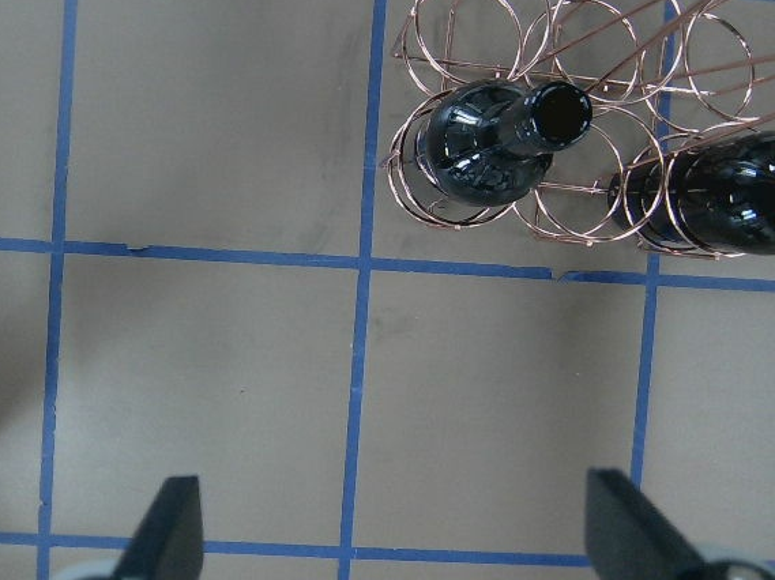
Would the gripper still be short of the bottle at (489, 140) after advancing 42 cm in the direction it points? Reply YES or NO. NO
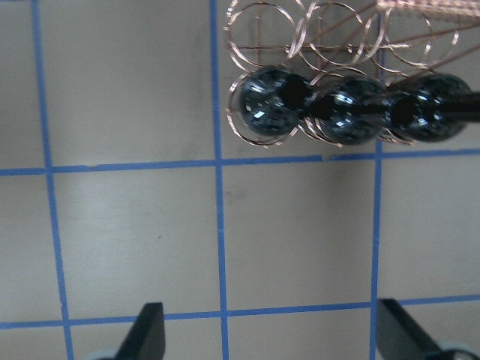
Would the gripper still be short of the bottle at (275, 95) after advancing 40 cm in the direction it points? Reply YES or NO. NO
